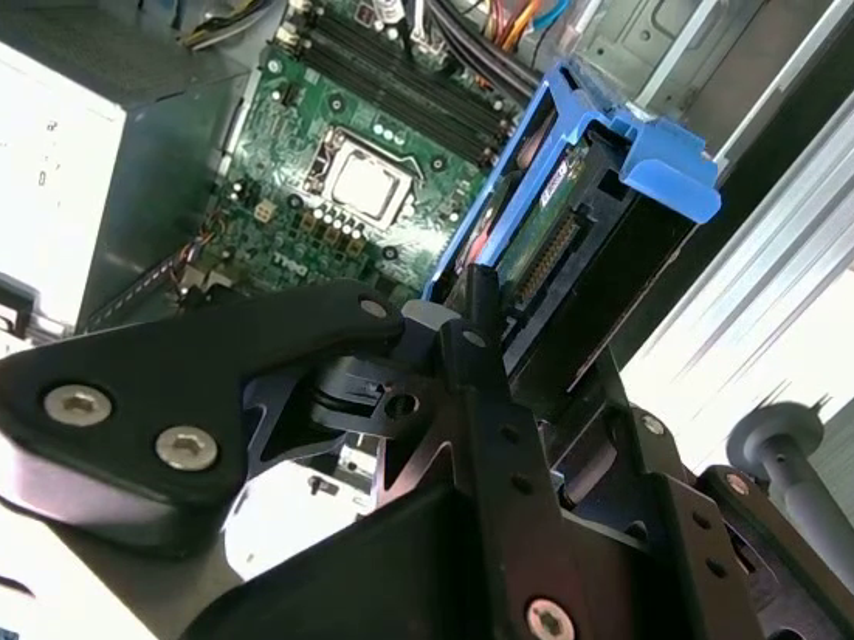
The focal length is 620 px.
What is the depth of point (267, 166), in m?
0.419
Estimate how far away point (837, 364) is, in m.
0.496
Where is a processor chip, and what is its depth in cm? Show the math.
Position in the image: (366, 185)
Opposite edges: (327, 162), (403, 203)
Apparent size = √((403 - 327)² + (203 - 162)²) = 86 px
True size ≈ 5.7 cm
Distance from the camera = focal length · true size / apparent size = 620 · 5.7 / 86 = 41.1 cm
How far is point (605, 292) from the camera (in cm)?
13.0
